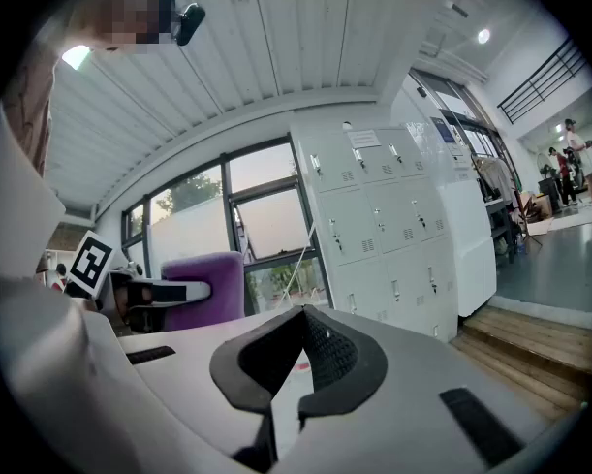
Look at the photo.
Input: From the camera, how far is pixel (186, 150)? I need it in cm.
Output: Around 151.3 cm.
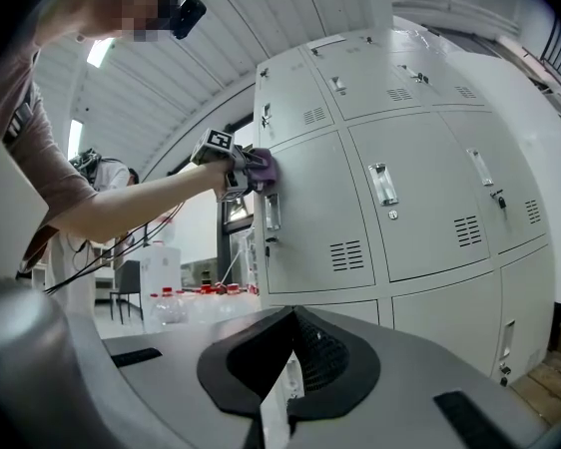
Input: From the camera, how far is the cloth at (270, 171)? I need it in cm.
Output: Around 43.5 cm.
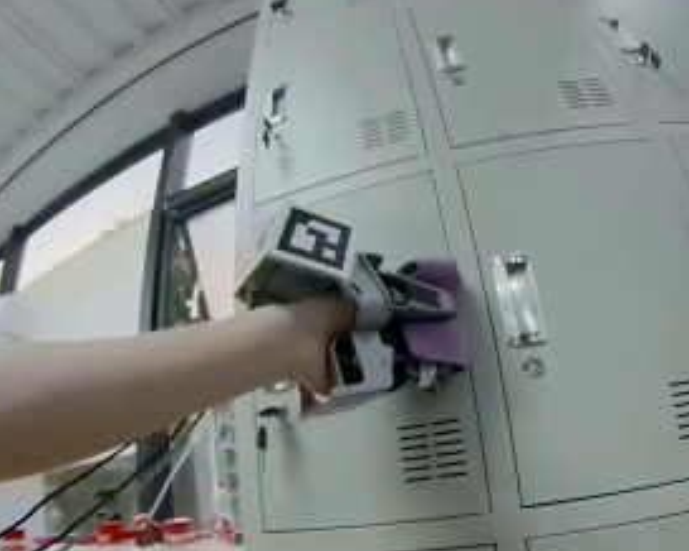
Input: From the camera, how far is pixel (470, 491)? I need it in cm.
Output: Around 31.5 cm.
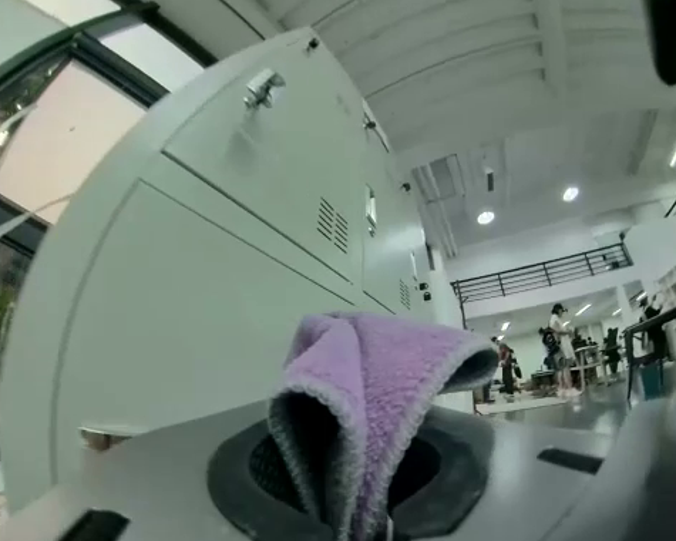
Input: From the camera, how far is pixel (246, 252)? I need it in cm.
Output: Around 17.0 cm.
